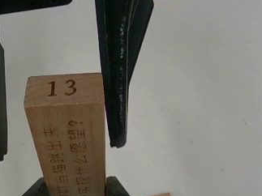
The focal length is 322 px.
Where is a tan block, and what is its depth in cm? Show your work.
Location: (65, 133)
Edges: (35, 147), (105, 144)
Apparent size = √((105 - 35)² + (147 - 144)²) = 70 px
True size ≈ 2.5 cm
Depth = focal length · true size / apparent size = 322 · 2.5 / 70 = 11.5 cm
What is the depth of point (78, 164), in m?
0.12
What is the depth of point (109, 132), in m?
0.12
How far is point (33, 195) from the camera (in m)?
0.12
